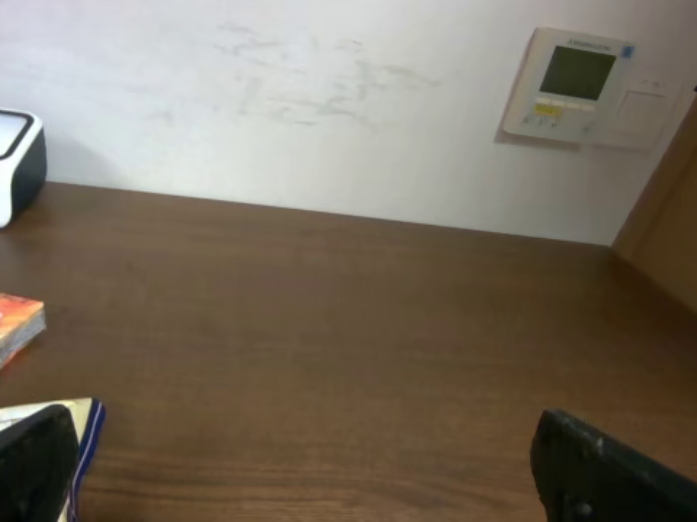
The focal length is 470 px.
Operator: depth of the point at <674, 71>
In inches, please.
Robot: 25.7 in
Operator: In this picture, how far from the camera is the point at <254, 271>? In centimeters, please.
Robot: 47.3 cm
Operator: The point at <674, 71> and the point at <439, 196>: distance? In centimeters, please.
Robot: 33.7 cm
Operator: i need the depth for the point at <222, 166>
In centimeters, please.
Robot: 59.2 cm
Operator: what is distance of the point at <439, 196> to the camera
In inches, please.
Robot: 26.4 in
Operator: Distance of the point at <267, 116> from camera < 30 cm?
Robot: No
